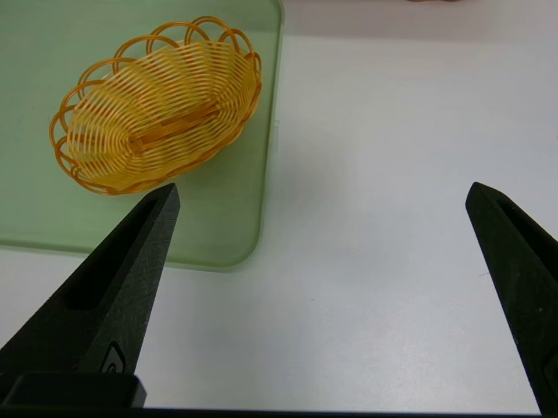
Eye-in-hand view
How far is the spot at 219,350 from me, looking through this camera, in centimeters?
32.7 cm
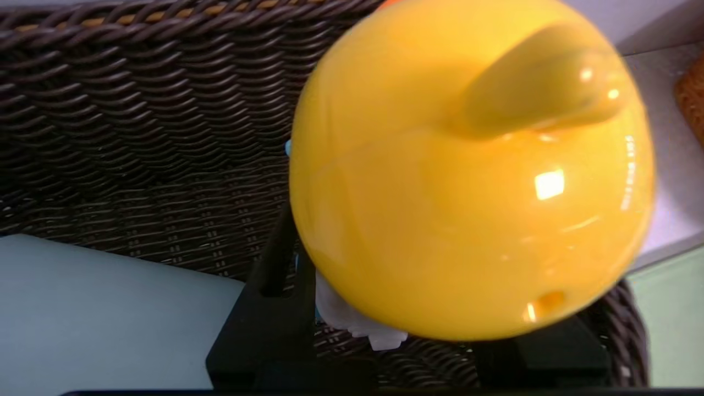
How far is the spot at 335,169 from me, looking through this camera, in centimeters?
7.1 cm
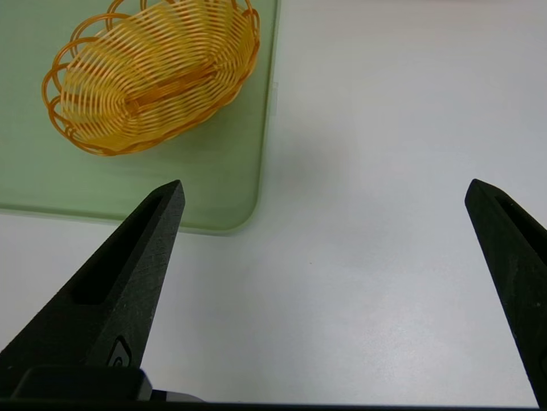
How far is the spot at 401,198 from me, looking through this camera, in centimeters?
31.6 cm
